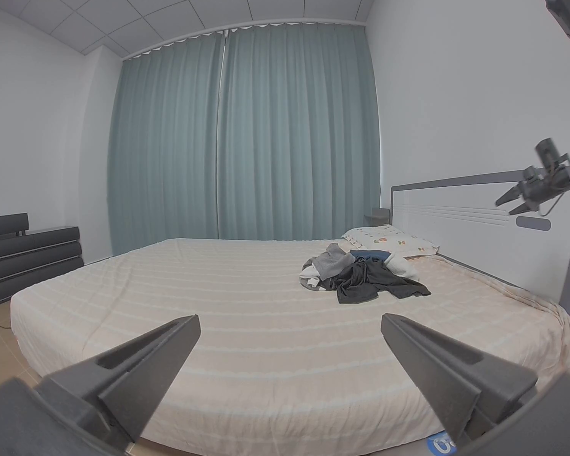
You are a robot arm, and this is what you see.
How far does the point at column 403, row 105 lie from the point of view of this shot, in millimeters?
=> 1269 millimeters
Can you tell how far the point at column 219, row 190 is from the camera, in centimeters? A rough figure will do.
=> 200 centimeters
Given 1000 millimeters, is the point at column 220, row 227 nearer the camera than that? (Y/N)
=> N
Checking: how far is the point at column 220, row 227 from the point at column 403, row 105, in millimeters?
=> 2060 millimeters
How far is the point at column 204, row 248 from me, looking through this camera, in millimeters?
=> 1381 millimeters
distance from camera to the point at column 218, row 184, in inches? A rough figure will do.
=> 78 inches
